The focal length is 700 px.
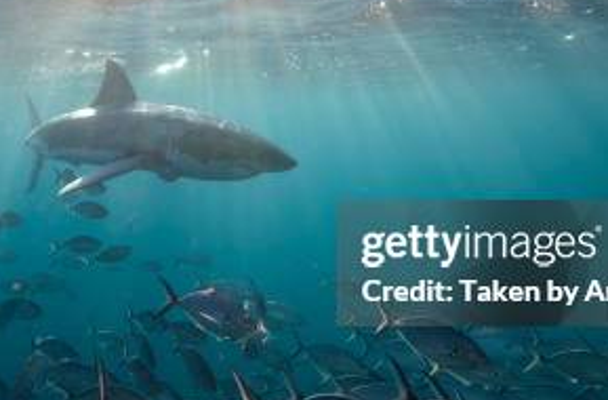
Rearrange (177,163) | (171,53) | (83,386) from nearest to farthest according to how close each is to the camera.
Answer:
(83,386)
(177,163)
(171,53)

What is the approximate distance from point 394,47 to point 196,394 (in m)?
19.5

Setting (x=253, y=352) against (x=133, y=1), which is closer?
(x=253, y=352)

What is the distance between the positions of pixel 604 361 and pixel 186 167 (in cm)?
598

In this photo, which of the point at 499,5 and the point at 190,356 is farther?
the point at 499,5

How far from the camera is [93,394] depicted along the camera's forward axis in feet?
24.4

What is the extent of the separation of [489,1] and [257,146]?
16.8 meters

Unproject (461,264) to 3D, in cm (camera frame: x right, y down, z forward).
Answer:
(228, 91, 1086)

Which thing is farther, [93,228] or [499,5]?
[93,228]

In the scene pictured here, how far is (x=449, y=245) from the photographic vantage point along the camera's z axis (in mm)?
9973

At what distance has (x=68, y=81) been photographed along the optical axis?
4261 cm

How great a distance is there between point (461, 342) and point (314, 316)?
31.2 metres

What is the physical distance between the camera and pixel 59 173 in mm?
14050

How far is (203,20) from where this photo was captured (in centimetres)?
2561

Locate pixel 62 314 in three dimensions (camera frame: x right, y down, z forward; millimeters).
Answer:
(-12387, 5813, 35235)

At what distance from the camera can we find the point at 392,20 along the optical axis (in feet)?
87.6

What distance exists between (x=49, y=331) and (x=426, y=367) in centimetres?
2684

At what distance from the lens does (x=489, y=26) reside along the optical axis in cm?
2933

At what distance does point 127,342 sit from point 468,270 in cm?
541

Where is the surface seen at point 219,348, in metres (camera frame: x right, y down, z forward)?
(-3.27, 5.52, 26.92)

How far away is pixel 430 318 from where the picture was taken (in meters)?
7.31

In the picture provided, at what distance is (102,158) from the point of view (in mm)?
11176

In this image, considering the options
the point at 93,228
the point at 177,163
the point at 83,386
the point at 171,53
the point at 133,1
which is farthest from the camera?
the point at 93,228
